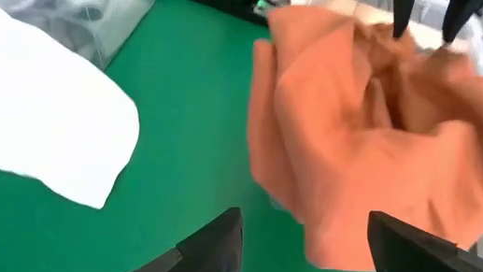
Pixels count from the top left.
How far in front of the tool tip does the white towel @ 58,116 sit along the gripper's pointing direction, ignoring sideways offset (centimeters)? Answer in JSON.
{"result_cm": 22.6}
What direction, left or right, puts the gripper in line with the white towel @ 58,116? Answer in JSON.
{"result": "left"}
